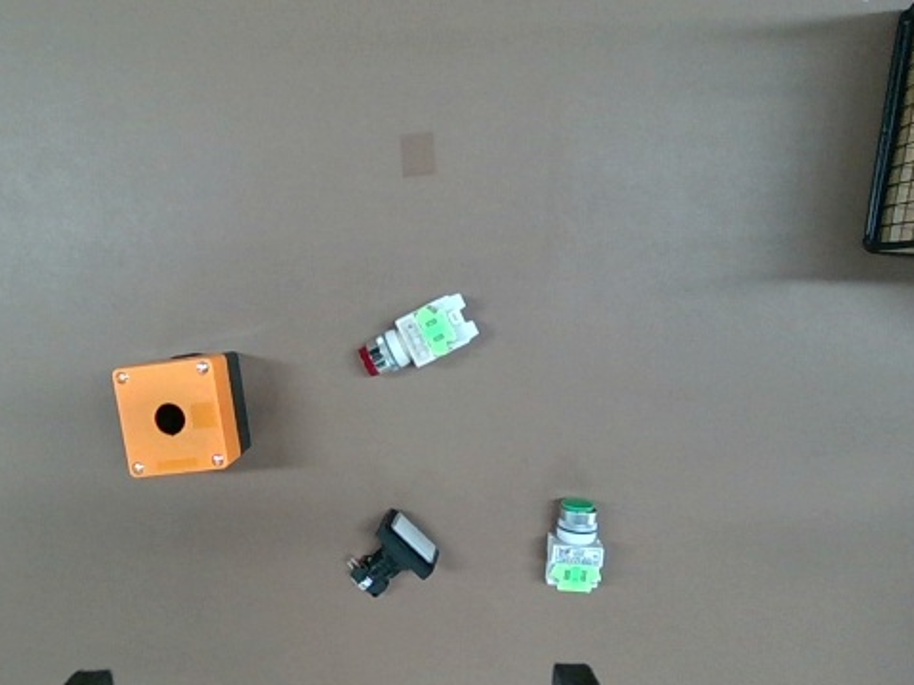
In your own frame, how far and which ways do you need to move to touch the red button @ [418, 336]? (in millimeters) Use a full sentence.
Reaching the red button @ [418, 336] means the fingers travel 33 millimeters right, 77 millimeters up and 362 millimeters forward.
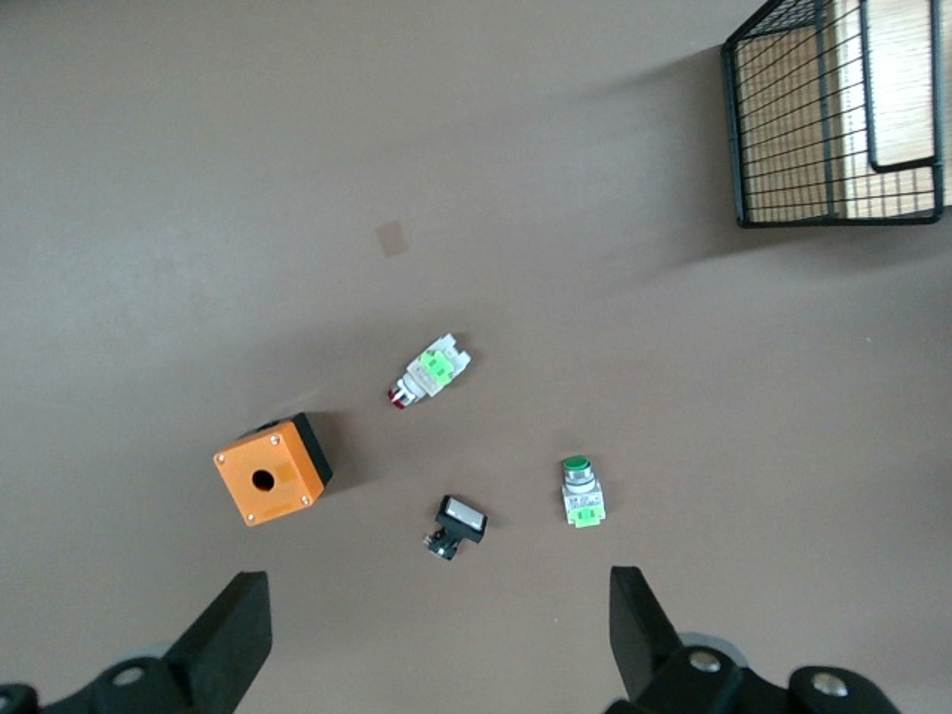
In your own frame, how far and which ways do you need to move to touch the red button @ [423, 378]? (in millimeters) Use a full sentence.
Reaching the red button @ [423, 378] means the fingers travel 44 millimeters left, 15 millimeters up and 378 millimeters forward.
